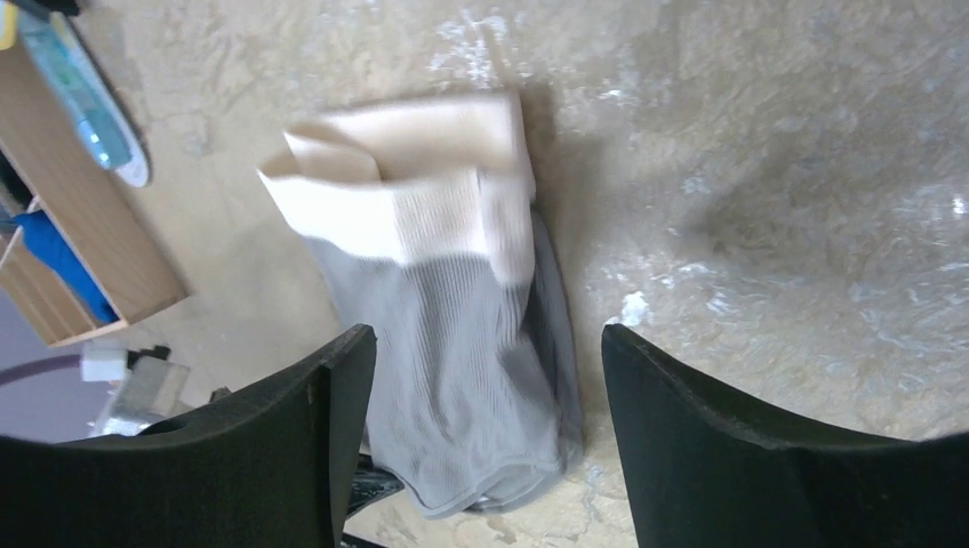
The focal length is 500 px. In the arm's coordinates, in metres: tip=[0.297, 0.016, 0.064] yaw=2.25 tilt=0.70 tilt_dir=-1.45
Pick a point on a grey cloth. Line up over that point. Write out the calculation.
Grey cloth: at (475, 411)
Going straight down, the gripper lands at: (571, 262)
Error right in the image ≈ -0.033 m
Error up in the image ≈ -0.080 m
Image right, in the arm's axes = (cos(yaw), sin(yaw)) = (cos(2.25), sin(2.25)) = (-0.628, 0.778)
Image up, in the arm's axes = (-sin(yaw), cos(yaw)) = (-0.778, -0.628)
Move = error right × image right + error up × image up = -0.033 × (-0.628, 0.778) + (-0.080) × (-0.778, -0.628) = (0.083, 0.025) m
New position = tip + move = (0.297, 0.016) + (0.083, 0.025) = (0.380, 0.041) m
Length of the move = √(0.083² + 0.025²) = 0.087 m
Lined up before the move (within 0.02 m)? 0.087 ≥ 0.02, so no
